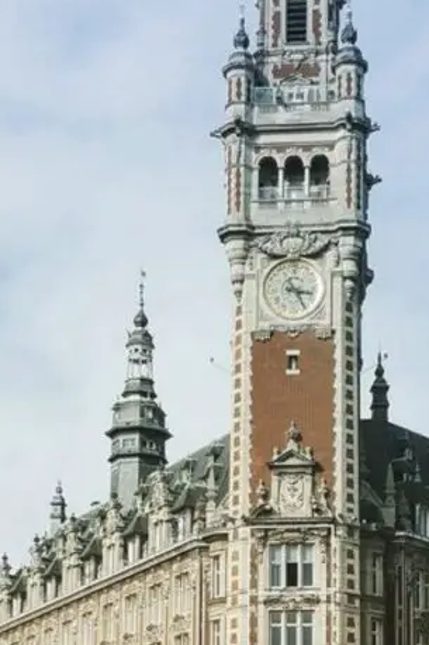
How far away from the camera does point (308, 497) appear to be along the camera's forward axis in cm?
7481

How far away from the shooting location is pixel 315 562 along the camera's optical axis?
244 ft

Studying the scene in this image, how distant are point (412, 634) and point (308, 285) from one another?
17.5 m

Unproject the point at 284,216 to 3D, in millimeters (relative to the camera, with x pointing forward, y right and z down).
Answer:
(79621, 3377, -5067)

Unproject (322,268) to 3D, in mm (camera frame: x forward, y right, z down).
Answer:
(77850, 5092, -2536)

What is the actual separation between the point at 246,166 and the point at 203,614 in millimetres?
21620

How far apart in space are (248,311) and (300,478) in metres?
8.30

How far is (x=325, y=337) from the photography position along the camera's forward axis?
76.6 meters

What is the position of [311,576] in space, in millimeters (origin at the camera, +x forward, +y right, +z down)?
(74340, 4398, 11517)

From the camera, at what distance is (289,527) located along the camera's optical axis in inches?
2935

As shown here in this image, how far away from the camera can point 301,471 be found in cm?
7504

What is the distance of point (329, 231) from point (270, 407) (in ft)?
29.4

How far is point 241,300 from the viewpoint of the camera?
7808cm

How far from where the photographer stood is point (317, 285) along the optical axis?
7767 cm

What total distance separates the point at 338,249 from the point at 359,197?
291 centimetres

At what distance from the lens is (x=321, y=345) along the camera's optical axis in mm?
76571

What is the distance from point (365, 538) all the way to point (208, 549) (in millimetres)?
7647

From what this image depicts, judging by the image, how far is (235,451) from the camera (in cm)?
7604
